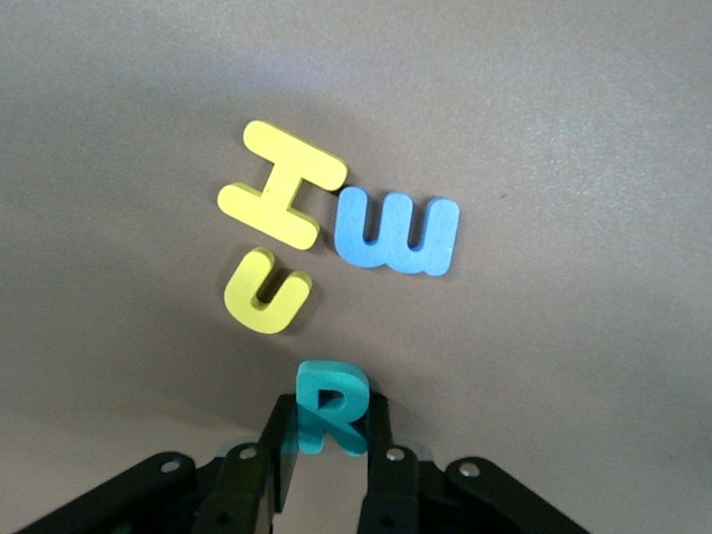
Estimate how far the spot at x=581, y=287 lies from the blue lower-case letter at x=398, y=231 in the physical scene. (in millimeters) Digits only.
64
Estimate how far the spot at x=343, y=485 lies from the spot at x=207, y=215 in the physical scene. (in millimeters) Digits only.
112
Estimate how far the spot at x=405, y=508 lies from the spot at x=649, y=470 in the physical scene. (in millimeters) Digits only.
123
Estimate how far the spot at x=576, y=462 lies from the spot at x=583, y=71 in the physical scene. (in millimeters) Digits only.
134
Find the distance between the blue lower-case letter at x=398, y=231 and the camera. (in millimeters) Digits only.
129
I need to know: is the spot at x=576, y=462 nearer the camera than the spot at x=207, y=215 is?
No
